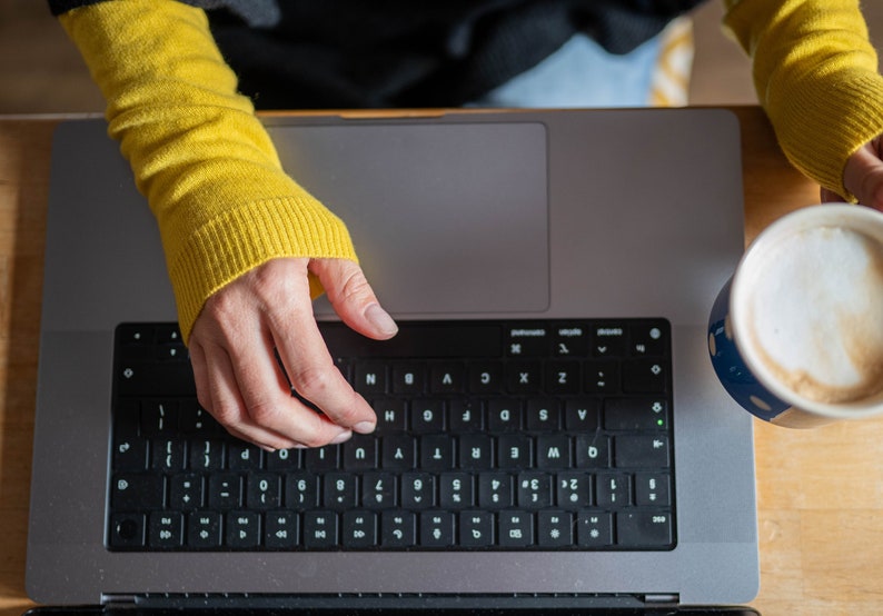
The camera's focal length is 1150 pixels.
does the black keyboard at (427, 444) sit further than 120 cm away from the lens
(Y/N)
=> N
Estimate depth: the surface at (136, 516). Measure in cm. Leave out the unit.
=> 57.2
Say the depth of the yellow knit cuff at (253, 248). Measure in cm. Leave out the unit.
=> 52.5
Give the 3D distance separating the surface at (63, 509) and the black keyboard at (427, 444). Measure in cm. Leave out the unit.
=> 18.6
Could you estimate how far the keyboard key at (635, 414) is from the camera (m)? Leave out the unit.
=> 0.571
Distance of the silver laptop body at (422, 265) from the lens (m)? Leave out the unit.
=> 0.591
